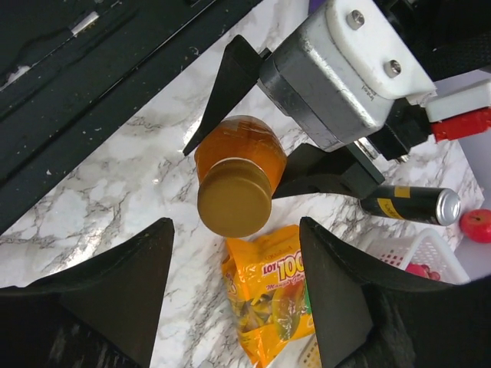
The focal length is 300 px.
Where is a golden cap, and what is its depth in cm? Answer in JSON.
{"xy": [234, 195], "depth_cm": 15.5}
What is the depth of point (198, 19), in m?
0.390
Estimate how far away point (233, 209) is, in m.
0.159
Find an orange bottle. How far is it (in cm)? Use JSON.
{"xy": [241, 157], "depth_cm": 17.8}
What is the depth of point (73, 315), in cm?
6.5
